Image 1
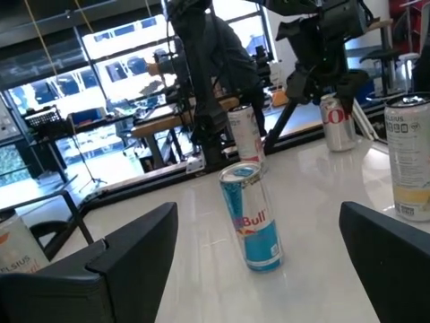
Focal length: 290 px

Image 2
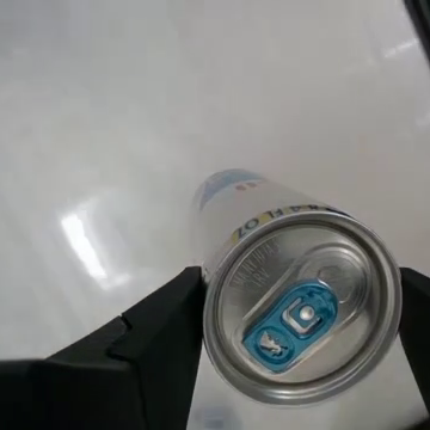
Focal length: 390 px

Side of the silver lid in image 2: right.
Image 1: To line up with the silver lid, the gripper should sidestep right.
